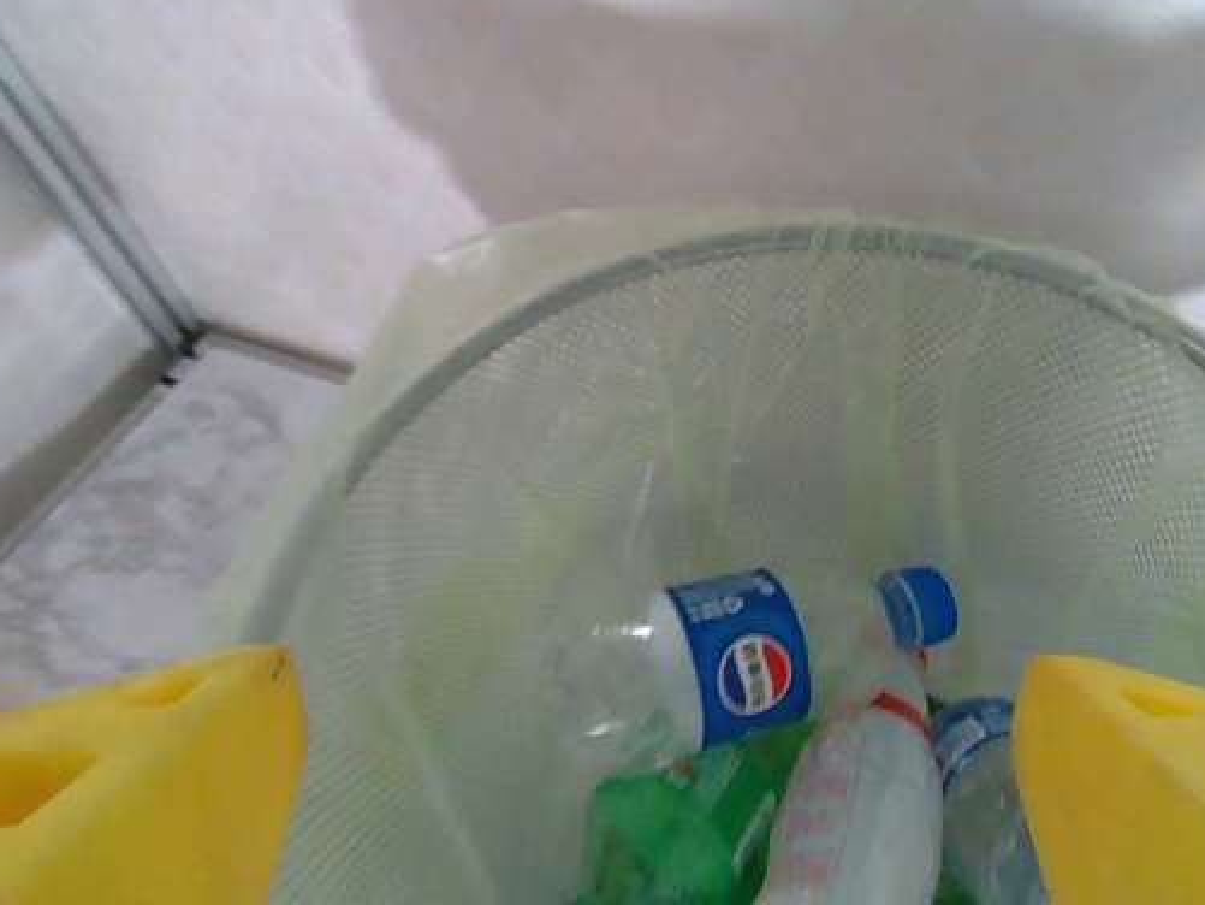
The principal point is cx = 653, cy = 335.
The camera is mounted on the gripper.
Q: Along the camera axes (x right, y down, z forward), how far is the plastic bottle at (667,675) from the camera in each direction? Give signed values in inches.
A: (0.2, 4.8, 13.3)
